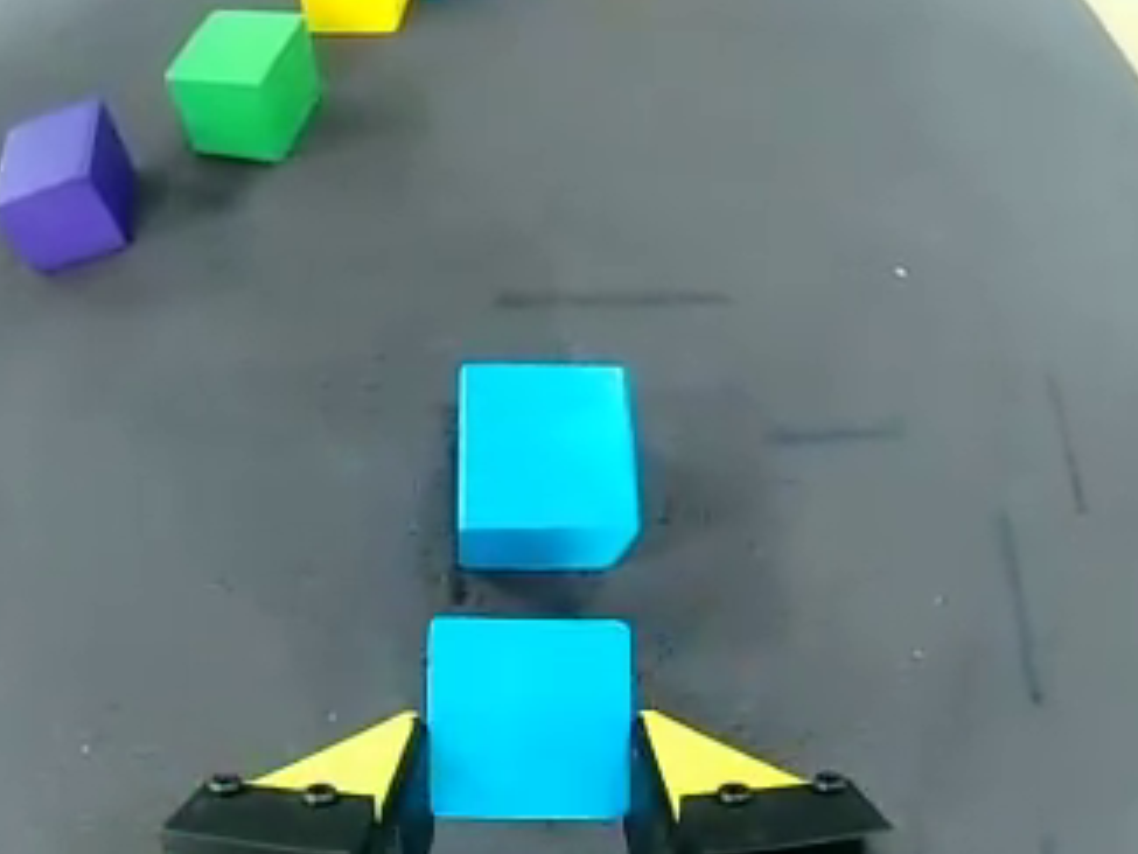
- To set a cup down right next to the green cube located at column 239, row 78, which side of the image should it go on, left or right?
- Left.
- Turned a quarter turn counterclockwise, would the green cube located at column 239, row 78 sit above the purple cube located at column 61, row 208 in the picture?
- Yes.
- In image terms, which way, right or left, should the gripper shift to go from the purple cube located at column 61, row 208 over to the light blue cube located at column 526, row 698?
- Right.
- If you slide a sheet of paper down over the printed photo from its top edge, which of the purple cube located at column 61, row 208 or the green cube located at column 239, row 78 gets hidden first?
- The green cube.
